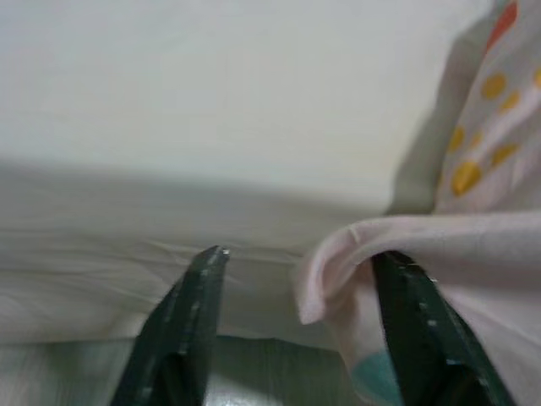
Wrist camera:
Prompt: Looking at this photo, what's the depth of point (136, 172)? Reply in plain English.
Response: The estimated depth of point (136, 172) from the camera is 0.204 m.

Prompt: What distance is point (437, 49) from the camera at? Reply in plain English.
Response: The scene depth at point (437, 49) is 0.270 m.

Prompt: Is point (187, 145) more in the foreground than point (409, 301)?
Response: No

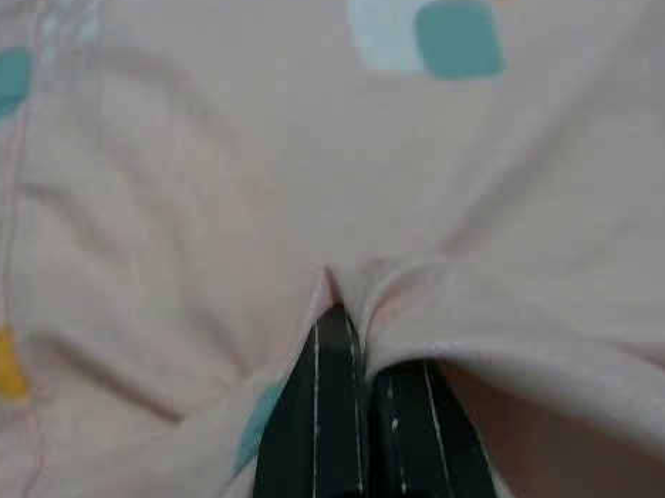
Prompt: Looking at this photo, what's the depth of point (574, 46)? Reply in plain English.
Response: The estimated depth of point (574, 46) from the camera is 0.152 m.

Prompt: What distance is point (421, 161) from the camera at? Reply in plain English.
Response: The scene depth at point (421, 161) is 0.136 m.

Prompt: Is point (137, 484) more in the foreground than point (196, 73)?
Response: Yes

